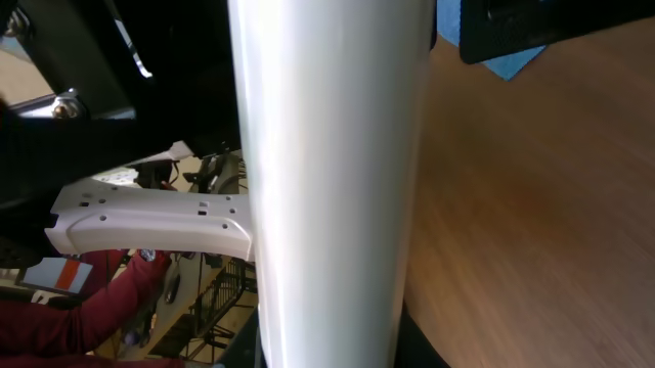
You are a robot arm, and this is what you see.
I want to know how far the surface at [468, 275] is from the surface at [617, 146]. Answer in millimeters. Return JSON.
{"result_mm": 172}
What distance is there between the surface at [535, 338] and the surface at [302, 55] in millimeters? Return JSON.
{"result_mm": 325}
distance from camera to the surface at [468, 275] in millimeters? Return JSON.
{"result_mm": 343}
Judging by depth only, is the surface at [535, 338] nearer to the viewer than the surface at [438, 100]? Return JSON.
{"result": true}
